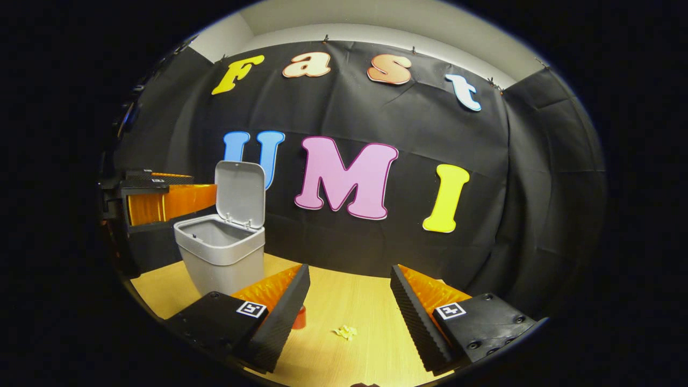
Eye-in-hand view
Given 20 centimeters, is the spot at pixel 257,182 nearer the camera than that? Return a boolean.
false
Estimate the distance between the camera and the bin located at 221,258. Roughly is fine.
25 centimeters
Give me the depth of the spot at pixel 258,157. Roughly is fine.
61 centimeters
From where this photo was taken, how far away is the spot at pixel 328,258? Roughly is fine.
69 centimeters
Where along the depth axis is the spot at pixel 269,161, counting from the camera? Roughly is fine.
61 centimeters
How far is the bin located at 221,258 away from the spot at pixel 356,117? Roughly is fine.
64 centimeters
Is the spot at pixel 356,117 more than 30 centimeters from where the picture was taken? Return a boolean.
true
